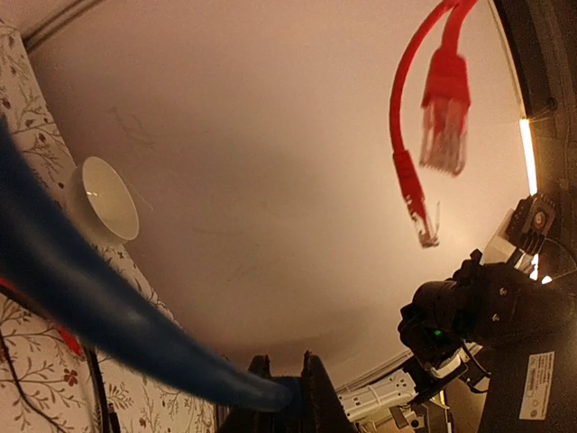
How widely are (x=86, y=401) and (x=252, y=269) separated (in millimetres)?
393

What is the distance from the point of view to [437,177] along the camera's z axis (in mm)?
605

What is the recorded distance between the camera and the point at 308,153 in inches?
20.96

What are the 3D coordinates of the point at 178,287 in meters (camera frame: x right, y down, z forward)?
(-0.205, 0.143, 0.549)

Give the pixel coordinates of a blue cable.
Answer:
[82, 289]

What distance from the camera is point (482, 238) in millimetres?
685

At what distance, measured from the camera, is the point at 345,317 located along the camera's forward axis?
0.652 meters

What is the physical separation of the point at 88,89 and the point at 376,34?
524 mm

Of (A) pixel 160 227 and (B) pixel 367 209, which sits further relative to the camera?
(B) pixel 367 209

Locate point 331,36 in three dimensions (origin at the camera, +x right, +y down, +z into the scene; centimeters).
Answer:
(8.1, -31.1, 48.0)

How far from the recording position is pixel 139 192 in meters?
0.489

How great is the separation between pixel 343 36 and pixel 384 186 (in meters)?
0.295

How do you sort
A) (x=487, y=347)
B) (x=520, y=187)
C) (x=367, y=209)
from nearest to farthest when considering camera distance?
1. (x=487, y=347)
2. (x=367, y=209)
3. (x=520, y=187)

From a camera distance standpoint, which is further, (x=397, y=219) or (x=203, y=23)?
(x=397, y=219)

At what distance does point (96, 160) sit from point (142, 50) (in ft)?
0.713

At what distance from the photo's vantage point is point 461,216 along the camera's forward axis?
0.648 metres

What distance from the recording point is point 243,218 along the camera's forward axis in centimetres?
54.2

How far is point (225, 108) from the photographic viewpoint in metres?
0.482
